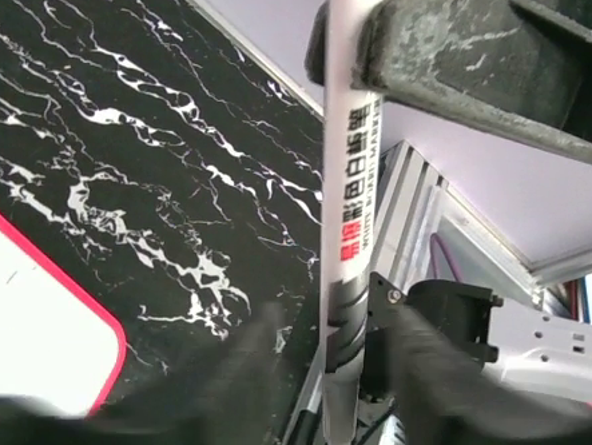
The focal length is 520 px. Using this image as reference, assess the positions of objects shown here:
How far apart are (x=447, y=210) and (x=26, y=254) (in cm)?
52.9

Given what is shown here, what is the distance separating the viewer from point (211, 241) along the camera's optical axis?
0.463 meters

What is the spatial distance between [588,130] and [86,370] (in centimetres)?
30.6

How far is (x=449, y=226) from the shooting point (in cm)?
67.6

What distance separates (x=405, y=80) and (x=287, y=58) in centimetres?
54.5

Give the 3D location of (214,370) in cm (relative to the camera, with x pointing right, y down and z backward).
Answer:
(-1.4, 2.5, -8.8)

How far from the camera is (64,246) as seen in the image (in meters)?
0.390

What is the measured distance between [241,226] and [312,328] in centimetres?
11.6

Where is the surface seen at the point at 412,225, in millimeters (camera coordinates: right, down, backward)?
(143, 3, -632)

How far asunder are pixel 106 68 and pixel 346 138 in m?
0.431

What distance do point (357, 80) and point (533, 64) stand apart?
5.0cm

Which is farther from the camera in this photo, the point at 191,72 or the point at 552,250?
the point at 552,250

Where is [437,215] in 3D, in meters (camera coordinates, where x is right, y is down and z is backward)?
(0.185, -0.009, -0.669)

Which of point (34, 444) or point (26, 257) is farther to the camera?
point (26, 257)

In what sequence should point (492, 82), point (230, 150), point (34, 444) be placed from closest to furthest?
1. point (34, 444)
2. point (492, 82)
3. point (230, 150)

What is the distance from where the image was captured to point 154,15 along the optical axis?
523 millimetres

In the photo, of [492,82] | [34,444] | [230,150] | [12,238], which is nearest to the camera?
[34,444]

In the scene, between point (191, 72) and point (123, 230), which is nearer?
point (123, 230)

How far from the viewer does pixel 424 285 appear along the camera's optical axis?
41.7 cm

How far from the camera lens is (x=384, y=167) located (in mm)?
664

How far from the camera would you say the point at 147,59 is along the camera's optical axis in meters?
0.499

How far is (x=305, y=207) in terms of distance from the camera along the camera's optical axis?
0.543m

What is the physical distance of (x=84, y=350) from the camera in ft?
1.063
